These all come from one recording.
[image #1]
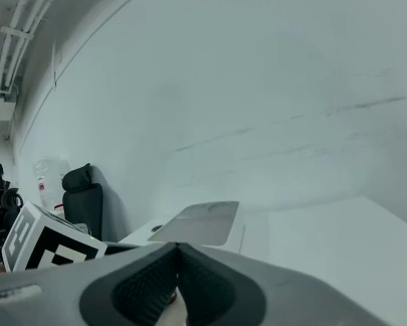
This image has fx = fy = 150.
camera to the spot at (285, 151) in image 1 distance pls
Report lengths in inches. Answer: 20.6 in
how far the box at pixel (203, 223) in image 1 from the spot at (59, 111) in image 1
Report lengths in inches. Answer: 62.7 in
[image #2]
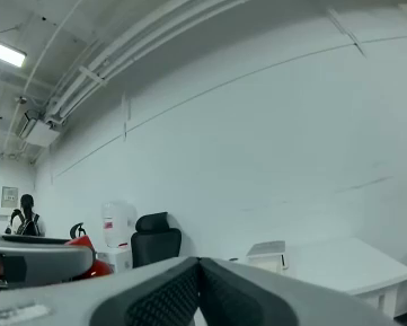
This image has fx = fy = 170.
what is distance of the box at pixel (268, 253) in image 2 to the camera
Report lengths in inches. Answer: 29.4 in
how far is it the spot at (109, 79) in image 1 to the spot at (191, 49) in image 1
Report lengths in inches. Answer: 21.1 in
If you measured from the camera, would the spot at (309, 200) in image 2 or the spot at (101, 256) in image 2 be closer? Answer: The spot at (309, 200) in image 2
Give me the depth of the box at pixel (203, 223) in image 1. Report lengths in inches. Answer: 15.0 in
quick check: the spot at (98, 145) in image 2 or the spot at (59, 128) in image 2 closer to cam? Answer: The spot at (98, 145) in image 2
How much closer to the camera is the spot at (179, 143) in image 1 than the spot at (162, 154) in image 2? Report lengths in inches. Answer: 36.7 in
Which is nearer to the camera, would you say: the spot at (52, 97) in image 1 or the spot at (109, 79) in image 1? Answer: The spot at (109, 79) in image 1
